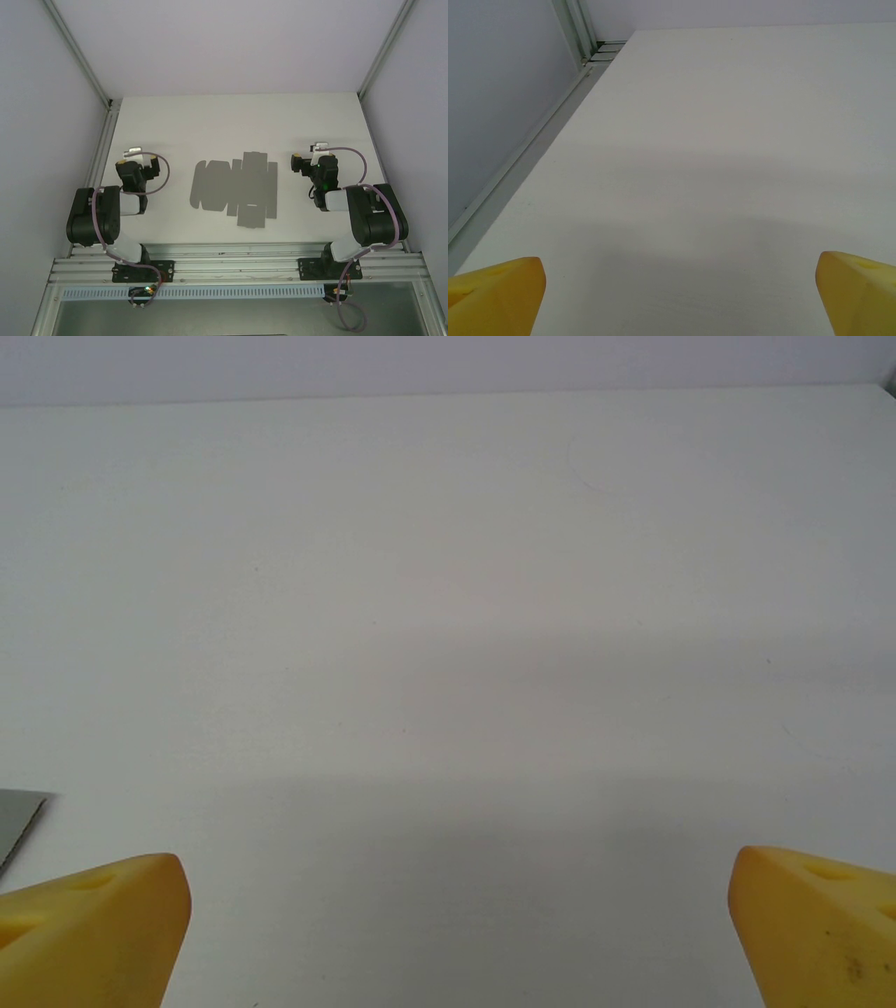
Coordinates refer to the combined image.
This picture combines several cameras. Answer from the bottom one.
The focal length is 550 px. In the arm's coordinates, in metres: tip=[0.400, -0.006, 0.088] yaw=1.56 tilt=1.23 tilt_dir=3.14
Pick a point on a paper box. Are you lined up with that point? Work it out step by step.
Paper box: pixel (15, 816)
Going straight down, the gripper lands at: (462, 992)
Gap right in the image ≈ -0.153 m
Gap up in the image ≈ 0.052 m
Image right, in the arm's axes = (cos(yaw), sin(yaw)) = (cos(1.56), sin(1.56)) = (0.011, 1.000)
Image up, in the arm's axes = (-sin(yaw), cos(yaw)) = (-1.000, 0.011)
Move = gap right × image right + gap up × image up = -0.153 × (0.011, 1.000) + 0.052 × (-1.000, 0.011) = (-0.054, -0.152) m
New position = tip + move = (0.400, -0.006) + (-0.054, -0.152) = (0.346, -0.158) m
Distance to move = √((-0.054)² + (-0.152)²) = 0.161 m
Lined up (within 0.02 m)? 0.161 ≥ 0.02, so no
